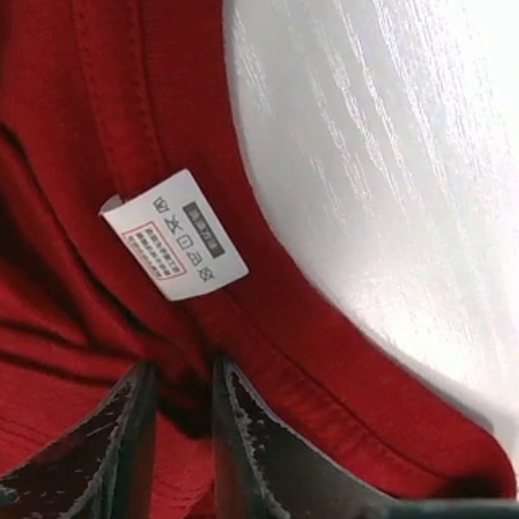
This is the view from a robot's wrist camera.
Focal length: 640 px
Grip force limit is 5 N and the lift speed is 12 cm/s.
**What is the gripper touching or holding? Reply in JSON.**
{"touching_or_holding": "red fabric"}

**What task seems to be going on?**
Handling a garment

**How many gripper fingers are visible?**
Two fingers

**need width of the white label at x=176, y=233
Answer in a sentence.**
It measures about 18 mm.

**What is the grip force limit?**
The grip force limit is 5 N.

